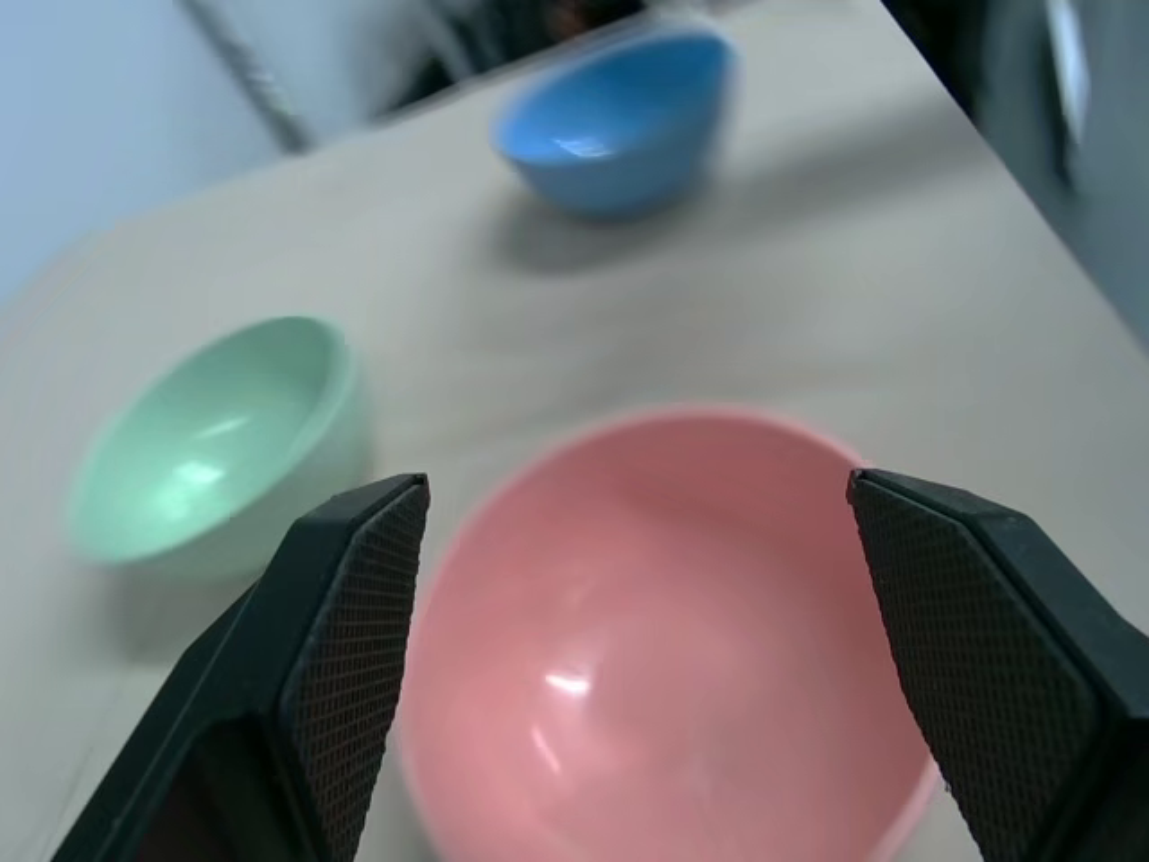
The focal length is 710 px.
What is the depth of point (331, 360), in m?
0.32
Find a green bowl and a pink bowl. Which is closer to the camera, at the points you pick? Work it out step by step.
Green bowl: pixel (192, 485), depth ≈ 33.1 cm
Pink bowl: pixel (652, 677), depth ≈ 21.0 cm
Comparison: 21.0 < 33.1
Closer to the camera: pink bowl
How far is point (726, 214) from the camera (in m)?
0.35
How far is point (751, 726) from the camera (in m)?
0.19
